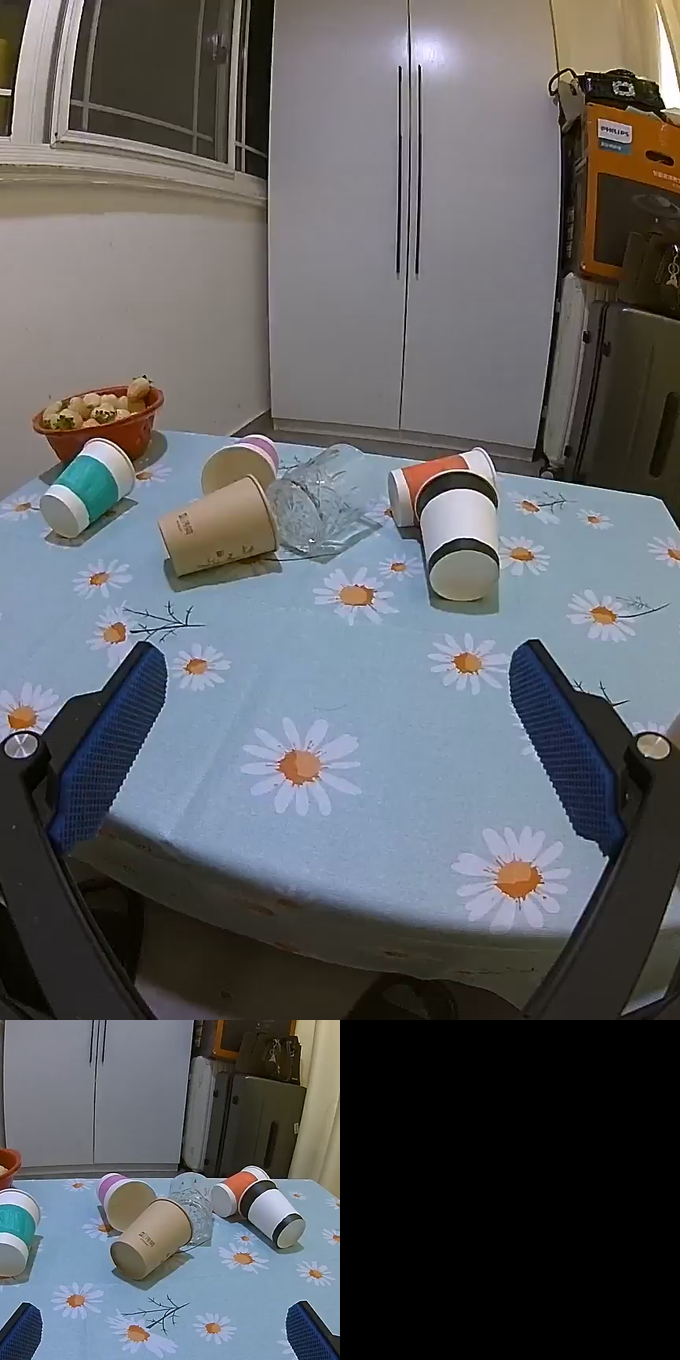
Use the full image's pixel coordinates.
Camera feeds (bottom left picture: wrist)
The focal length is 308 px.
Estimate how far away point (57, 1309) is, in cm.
29.3
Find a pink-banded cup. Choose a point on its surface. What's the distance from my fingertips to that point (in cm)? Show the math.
Where the fingertips would meet: pixel (165, 1299), depth ≈ 13.1 cm
Pink-banded cup: pixel (126, 1202), depth ≈ 41.3 cm
Forward = object depth − fingertip depth = 41.3 − 13.1 = 28.2 cm
Right of the fingertips ≈ -5.3 cm
Down from the fingertips ≈ -5.8 cm
Straight-line distance = √(forward² + right² + down²) = √(28.2² + (-5.3)² + (-5.8)²) = 29.3 cm
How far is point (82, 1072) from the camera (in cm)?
143.8
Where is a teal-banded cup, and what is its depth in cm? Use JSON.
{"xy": [10, 1233], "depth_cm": 30.8}
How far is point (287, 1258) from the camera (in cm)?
41.0
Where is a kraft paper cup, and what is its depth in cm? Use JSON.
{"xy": [152, 1239], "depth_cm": 33.5}
